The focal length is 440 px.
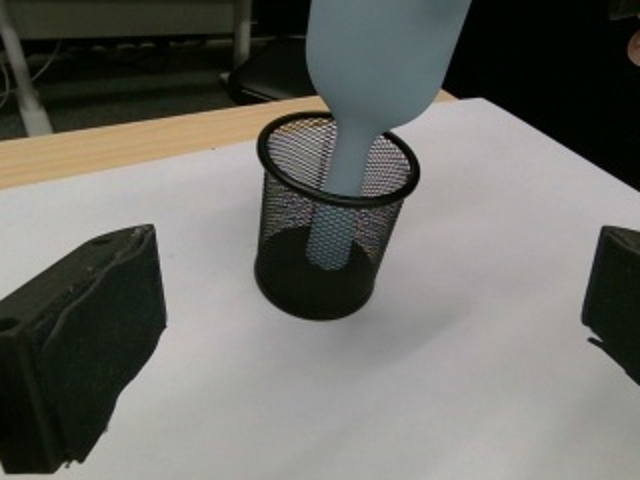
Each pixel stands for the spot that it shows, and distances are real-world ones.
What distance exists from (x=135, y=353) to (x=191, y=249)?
0.231 metres

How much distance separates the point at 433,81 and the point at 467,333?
167 mm

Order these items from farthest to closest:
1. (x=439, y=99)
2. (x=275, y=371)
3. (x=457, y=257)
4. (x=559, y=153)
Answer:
1. (x=439, y=99)
2. (x=559, y=153)
3. (x=457, y=257)
4. (x=275, y=371)

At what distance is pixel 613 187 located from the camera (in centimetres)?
46.4

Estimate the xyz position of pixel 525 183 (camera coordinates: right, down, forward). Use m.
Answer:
(0.213, -0.059, 0.438)

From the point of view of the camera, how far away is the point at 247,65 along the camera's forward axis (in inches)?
41.20

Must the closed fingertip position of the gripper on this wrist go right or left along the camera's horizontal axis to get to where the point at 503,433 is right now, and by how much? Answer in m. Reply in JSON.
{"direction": "right", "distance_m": 0.087}

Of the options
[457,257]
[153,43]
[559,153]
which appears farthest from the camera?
[153,43]

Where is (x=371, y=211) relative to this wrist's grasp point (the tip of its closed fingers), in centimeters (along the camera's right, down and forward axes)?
(0.9, -1.7, 10.6)

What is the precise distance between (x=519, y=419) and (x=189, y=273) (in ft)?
0.728

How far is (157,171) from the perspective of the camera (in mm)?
360

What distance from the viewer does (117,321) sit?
76 mm

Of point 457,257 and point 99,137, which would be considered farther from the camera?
point 99,137

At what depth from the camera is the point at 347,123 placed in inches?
9.00

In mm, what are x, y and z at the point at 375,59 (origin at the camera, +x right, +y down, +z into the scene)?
(26, -84, 201)

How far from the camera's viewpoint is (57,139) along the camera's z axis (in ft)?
1.330

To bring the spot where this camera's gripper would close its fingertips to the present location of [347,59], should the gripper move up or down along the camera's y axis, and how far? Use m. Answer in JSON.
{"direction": "up", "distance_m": 0.088}

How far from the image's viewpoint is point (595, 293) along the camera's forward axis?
86mm

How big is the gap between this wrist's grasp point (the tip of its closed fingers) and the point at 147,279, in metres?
0.056

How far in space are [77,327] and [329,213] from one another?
157mm

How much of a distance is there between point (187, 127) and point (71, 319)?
1.379ft

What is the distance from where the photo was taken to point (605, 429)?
24.8 centimetres

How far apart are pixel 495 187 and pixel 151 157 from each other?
0.331 m

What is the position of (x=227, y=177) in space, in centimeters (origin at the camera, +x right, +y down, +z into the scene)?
(-7.7, -5.3, 36.8)

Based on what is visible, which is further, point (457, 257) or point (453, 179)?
point (453, 179)

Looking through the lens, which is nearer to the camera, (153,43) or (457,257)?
(457,257)

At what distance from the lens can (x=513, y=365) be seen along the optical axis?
0.892 ft
